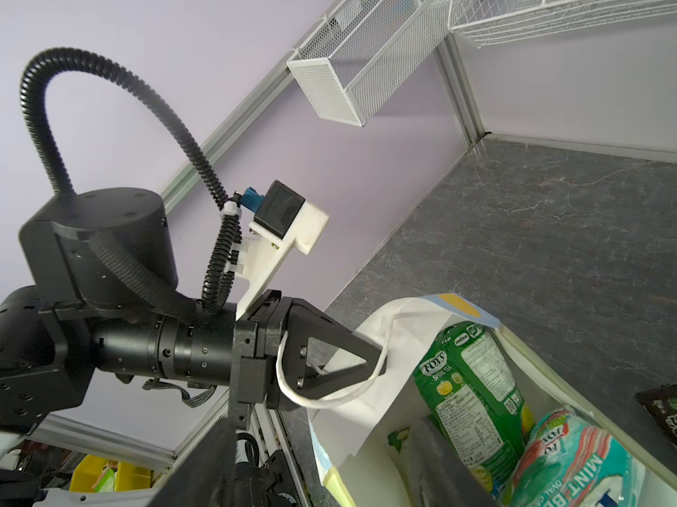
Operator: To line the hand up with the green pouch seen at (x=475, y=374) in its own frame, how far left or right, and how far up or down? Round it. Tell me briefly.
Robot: Shift 14 centimetres to the right and 12 centimetres down.
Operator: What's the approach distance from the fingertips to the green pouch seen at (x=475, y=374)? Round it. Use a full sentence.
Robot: Projected onto the approach axis, the distance from the fingertips to the green pouch seen at (x=475, y=374) comes to 14 centimetres.
